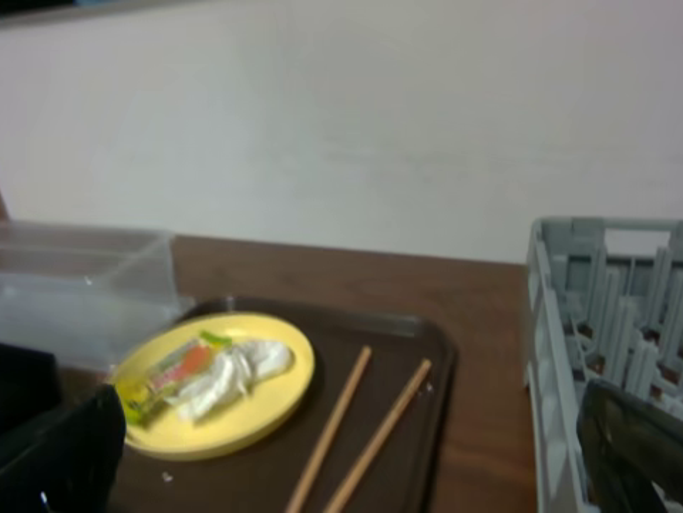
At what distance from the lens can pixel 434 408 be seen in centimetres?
37.7

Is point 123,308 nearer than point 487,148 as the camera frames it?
Yes

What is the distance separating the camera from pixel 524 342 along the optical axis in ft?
1.426

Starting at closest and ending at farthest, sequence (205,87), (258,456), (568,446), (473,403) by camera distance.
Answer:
(568,446)
(258,456)
(473,403)
(205,87)

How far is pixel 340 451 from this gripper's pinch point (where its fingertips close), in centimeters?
27.5

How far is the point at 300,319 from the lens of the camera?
514 mm

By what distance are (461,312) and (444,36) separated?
0.315m

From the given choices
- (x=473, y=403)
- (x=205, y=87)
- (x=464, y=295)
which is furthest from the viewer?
(x=205, y=87)

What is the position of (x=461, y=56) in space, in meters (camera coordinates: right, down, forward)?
(0.138, -0.230, 0.527)

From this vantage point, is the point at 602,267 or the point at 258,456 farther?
the point at 602,267

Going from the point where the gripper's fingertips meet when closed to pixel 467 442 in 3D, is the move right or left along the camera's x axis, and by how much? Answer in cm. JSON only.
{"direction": "right", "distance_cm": 9.5}

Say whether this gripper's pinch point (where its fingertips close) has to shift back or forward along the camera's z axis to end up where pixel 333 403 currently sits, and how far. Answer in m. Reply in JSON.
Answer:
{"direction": "forward", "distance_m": 0.299}

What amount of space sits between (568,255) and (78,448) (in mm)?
494

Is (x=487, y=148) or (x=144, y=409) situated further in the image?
(x=487, y=148)

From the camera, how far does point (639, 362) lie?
30.0 cm

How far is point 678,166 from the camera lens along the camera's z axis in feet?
1.628

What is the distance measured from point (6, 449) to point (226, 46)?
2.128ft

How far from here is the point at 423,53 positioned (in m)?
0.541

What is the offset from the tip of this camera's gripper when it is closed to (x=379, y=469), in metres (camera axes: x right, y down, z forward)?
(0.027, 0.118, 0.235)

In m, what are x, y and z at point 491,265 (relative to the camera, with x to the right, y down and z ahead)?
(0.199, 0.012, 0.612)

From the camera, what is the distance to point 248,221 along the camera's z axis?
73.3cm

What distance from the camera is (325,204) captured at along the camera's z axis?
671mm

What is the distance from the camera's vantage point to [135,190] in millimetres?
792

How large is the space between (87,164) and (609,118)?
0.802 meters

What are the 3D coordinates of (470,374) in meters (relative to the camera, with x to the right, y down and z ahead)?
(0.117, 0.107, 0.419)

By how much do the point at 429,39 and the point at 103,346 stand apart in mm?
487

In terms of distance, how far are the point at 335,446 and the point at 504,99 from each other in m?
0.419
